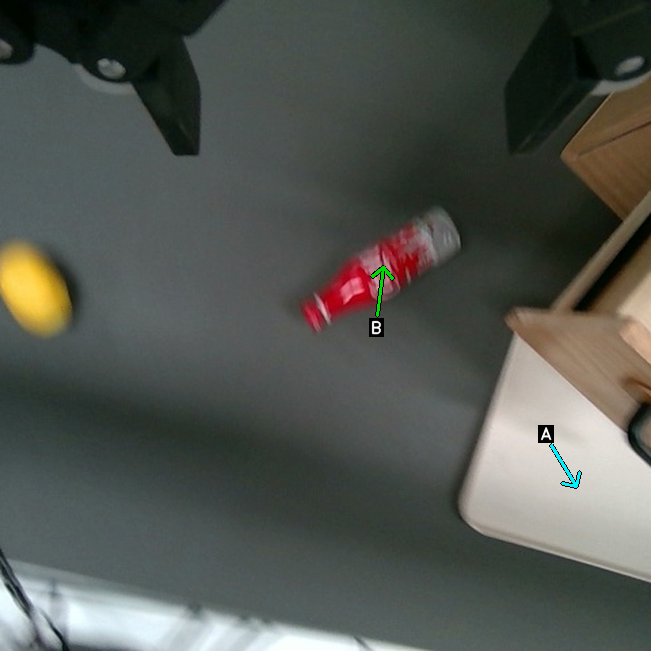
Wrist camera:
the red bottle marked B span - 19.9 cm.
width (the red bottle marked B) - 5.7 cm.
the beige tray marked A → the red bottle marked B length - 36.0 cm.
